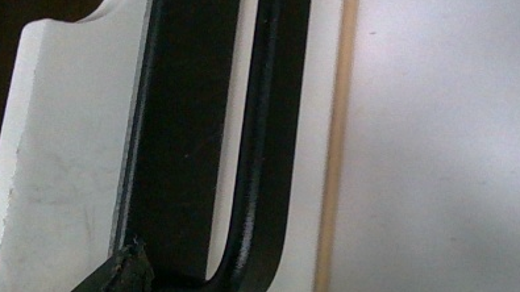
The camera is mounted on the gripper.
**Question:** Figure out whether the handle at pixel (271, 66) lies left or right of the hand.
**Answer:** left

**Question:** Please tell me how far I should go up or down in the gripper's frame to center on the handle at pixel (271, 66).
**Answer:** up: 2.2cm

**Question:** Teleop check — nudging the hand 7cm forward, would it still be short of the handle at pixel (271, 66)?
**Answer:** no

